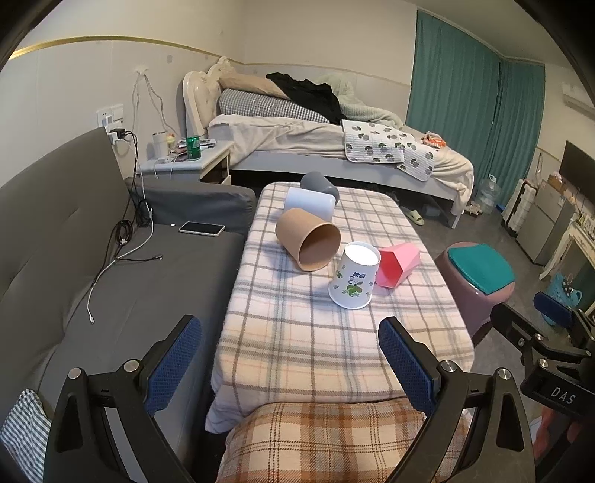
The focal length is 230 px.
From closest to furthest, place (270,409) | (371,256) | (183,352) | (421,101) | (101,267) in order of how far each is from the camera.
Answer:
1. (183,352)
2. (270,409)
3. (371,256)
4. (101,267)
5. (421,101)

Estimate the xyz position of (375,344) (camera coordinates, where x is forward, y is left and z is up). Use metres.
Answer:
(0.280, -0.118, -0.124)

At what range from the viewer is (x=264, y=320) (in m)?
0.305

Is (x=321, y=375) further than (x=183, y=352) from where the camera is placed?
Yes

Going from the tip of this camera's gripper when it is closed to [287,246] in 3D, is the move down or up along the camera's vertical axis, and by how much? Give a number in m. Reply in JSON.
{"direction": "up", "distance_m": 0.047}

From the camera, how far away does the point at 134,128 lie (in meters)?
0.799

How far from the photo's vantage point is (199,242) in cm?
73.8

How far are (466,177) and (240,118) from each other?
1683 mm

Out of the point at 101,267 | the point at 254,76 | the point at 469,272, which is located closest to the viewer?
the point at 469,272

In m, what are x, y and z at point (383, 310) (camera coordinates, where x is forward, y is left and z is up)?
(0.327, -0.146, -0.087)

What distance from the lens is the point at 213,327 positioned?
20.52 inches

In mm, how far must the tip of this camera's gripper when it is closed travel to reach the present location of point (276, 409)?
153

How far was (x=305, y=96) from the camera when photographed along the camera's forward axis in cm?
132.7

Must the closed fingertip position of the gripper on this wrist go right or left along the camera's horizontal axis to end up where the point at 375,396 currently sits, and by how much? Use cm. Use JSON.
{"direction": "right", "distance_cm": 10.2}

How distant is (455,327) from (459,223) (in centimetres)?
195.9

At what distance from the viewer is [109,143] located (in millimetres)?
583

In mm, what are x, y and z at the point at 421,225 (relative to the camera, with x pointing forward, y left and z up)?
(1538, -1021, 224)

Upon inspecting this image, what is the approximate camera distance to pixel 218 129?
1.285 metres

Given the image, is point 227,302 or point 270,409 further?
point 227,302

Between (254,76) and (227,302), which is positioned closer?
(227,302)

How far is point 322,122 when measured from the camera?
1330 mm

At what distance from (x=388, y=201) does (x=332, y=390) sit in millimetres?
577

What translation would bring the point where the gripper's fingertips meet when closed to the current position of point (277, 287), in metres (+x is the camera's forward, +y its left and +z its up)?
(0.221, 0.017, -0.016)

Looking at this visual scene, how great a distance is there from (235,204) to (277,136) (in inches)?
31.03

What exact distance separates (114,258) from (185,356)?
0.784 metres

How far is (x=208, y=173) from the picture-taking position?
4.140 ft

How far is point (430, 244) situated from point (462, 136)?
240.0cm
